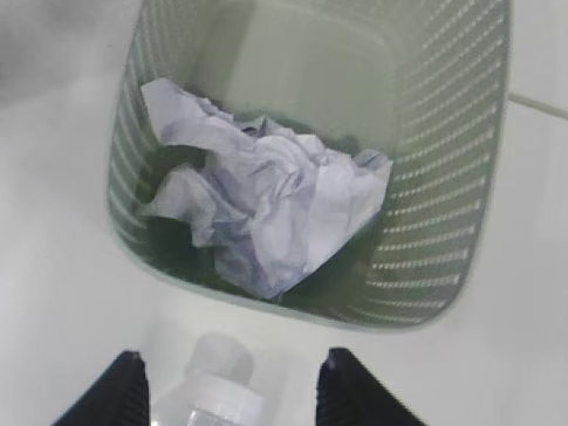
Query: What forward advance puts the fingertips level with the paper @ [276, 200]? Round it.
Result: ~14 centimetres
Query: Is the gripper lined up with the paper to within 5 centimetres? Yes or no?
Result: yes
